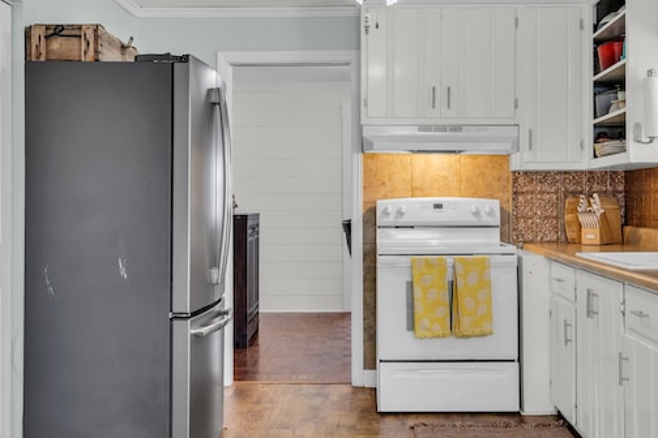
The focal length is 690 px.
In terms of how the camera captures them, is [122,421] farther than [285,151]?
No

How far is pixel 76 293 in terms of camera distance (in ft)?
9.76

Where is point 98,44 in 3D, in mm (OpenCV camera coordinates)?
(-1055, -800, 3200)

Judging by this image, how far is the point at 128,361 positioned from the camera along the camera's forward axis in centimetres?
296

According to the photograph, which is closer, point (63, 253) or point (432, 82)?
point (63, 253)

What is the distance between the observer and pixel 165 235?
2.95 meters

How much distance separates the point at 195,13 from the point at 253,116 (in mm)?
2738

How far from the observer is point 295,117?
7.23 metres

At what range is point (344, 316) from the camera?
6.97 metres

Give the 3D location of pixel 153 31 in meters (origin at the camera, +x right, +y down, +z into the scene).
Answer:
(-1.15, -1.23, 4.56)

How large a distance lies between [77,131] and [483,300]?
2204 mm

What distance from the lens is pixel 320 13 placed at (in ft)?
14.7

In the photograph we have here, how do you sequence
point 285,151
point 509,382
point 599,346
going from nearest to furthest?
point 599,346, point 509,382, point 285,151

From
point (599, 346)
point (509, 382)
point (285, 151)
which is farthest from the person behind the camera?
point (285, 151)

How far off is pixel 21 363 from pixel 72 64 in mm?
1329

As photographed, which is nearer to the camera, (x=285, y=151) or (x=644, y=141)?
(x=644, y=141)

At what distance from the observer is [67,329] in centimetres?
298

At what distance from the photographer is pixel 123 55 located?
11.9 feet

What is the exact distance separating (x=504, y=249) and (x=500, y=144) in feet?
2.25

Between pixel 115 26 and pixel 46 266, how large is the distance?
1.86 metres

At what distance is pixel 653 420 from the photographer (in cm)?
232

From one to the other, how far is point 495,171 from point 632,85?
1.17 metres

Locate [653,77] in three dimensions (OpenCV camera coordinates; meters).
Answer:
(1.56, -0.68, 3.23)
